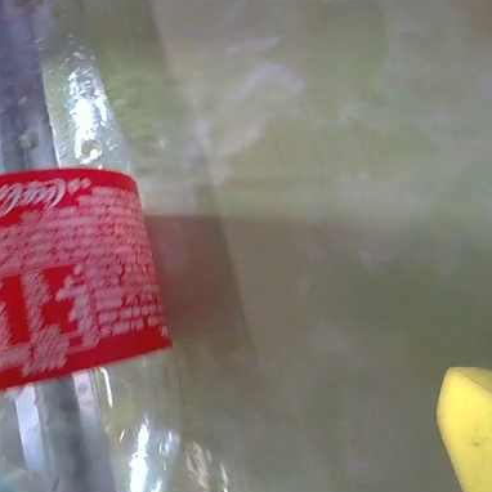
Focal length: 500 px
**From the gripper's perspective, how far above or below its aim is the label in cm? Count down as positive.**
-1.3

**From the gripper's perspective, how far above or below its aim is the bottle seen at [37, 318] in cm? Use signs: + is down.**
-0.4

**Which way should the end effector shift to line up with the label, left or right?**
left

